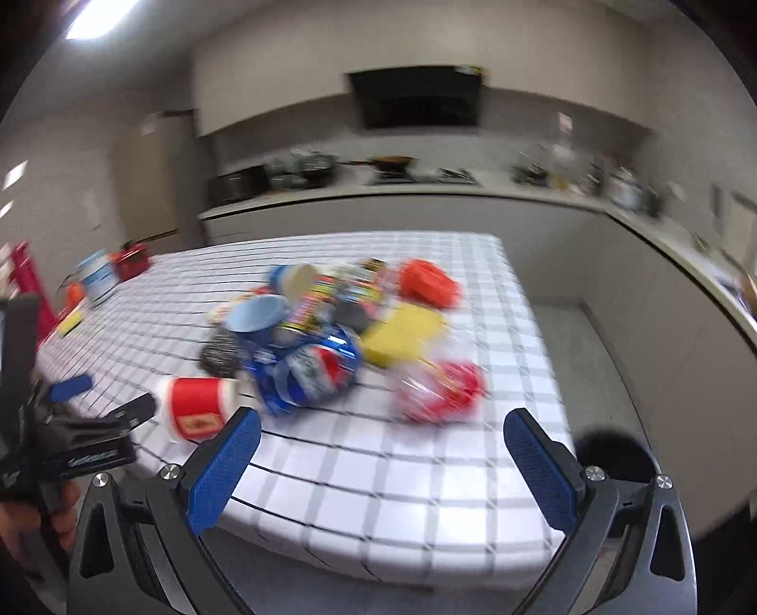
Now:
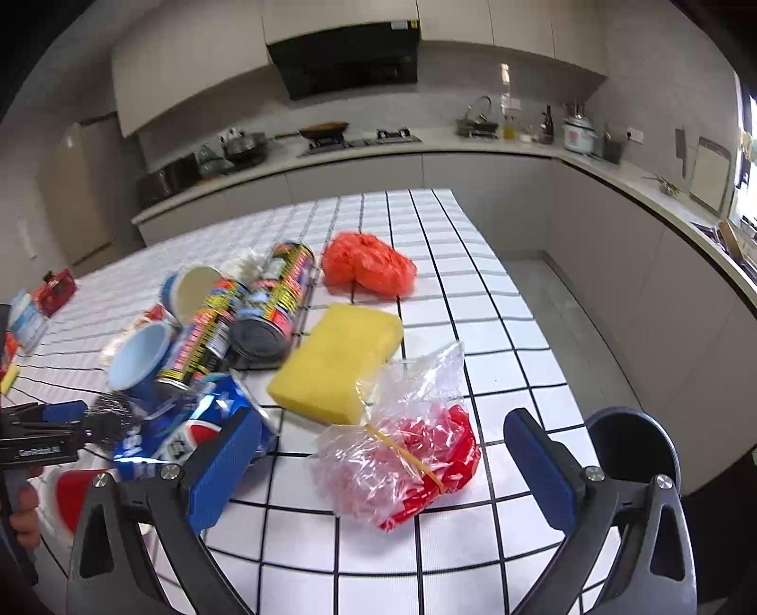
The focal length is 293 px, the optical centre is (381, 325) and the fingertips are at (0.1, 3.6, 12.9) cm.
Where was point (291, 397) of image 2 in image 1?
[375, 350]
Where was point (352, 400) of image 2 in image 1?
[412, 356]
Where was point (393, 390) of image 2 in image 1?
[438, 348]
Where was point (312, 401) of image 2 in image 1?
[388, 353]
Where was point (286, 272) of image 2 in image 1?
[373, 279]
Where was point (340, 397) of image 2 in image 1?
[405, 353]
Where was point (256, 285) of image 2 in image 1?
[351, 283]
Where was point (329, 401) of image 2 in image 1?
[398, 354]
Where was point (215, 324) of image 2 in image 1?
[322, 302]
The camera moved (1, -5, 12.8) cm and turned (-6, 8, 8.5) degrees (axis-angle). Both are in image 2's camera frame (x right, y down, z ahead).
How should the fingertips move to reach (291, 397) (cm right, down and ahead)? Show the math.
Same point in image 1: (375, 350)
Lens distortion: small
With the camera's turn undone = (375, 350) rotated by (6, -8, -8.5) degrees = (335, 323)
Parallax in y = 323 - 397 = -74 px
Pixels from centre = 323 - 325 = -2 px
Depth = (focal length * move down - pixels from centre * move ahead) / parallax = (293 * (-5) - (-2) * 12.8) / (-74) = (-1465 - (-25.6)) / (-74) = -1439.4 / (-74) = 19.5 cm
Right of the camera ≈ -6.4 cm
Down from the camera ≈ 5.1 cm
Offset = (right, down, depth) - fingertips = (-6.4, 5.1, 19.5) - (0.1, 3.6, 12.9) = (-6.5, 1.5, 6.6) cm
Is that point where the fingertips would close? no
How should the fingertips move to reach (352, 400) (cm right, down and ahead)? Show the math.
Same point in image 1: (412, 356)
Lens distortion: small
With the camera's turn undone = (412, 356) rotated by (6, -8, -8.5) degrees = (373, 323)
Parallax in y = 323 - 400 = -77 px
Pixels from centre = 323 - 325 = -2 px
Depth = (focal length * move down - pixels from centre * move ahead) / parallax = (293 * (-5) - (-2) * 12.8) / (-77) = (-1465 - (-25.6)) / (-77) = -1439.4 / (-77) = 18.7 cm
Right of the camera ≈ -1.9 cm
Down from the camera ≈ 4.9 cm
Offset = (right, down, depth) - fingertips = (-1.9, 4.9, 18.7) - (0.1, 3.6, 12.9) = (-2.0, 1.3, 5.8) cm
Is that point where the fingertips would close? no
